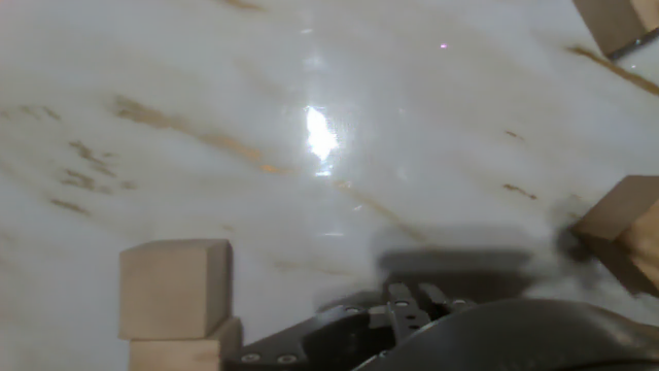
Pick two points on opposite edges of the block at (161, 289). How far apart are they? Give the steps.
True size ~ 6.5 cm
Opposite edges: (120, 289), (230, 289)
Size in pixels = 230 - 120 = 110 px
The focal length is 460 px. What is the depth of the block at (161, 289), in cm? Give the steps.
Distance from the camera = focal length * true size / size in pixels = 460 * 6.5 / 110 = 27.2 cm
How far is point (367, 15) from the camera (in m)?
0.307
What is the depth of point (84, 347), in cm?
30.8
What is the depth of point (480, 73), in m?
0.304
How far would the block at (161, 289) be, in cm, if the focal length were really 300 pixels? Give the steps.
Distance from the camera = focal length * true size / size in pixels = 300 * 6.5 / 110 = 17.7 cm
